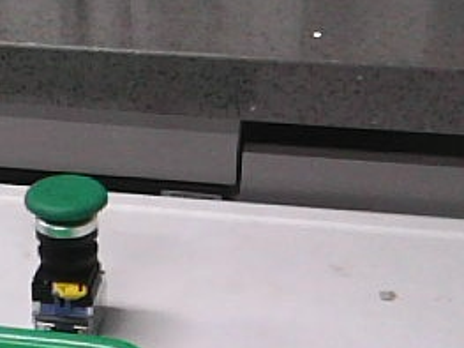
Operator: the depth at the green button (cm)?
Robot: 39.2 cm
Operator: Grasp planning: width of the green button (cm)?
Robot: 3.7 cm
